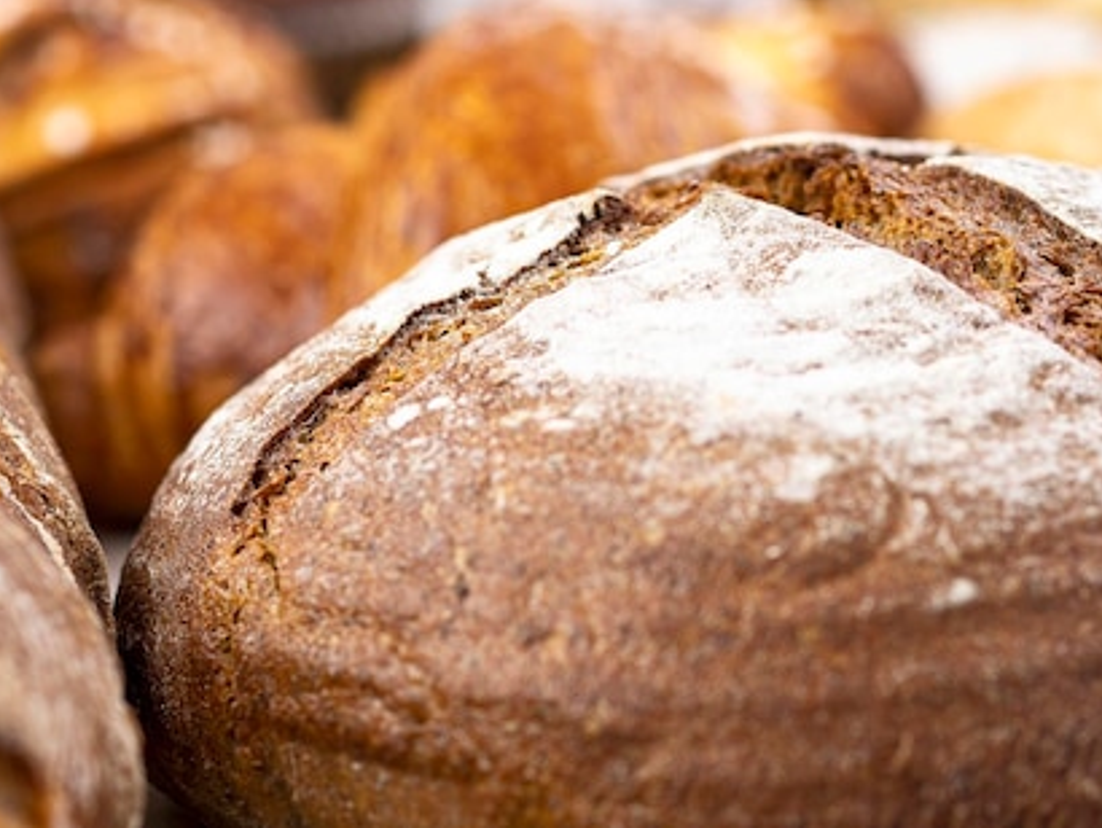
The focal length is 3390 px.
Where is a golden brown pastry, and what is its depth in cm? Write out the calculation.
Location: (423, 192)
Edge pixels: (44, 377), (858, 14)
Apparent span = sqrt((858 - 44)^2 + (377 - 14)^2) = 891 px
True span ≈ 15.0 cm
Depth = focal length * true span / apparent span = 3390 * 15.0 / 891 = 57.1 cm
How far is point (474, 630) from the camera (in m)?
0.400
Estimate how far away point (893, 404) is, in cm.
40.5
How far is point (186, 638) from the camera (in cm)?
42.6
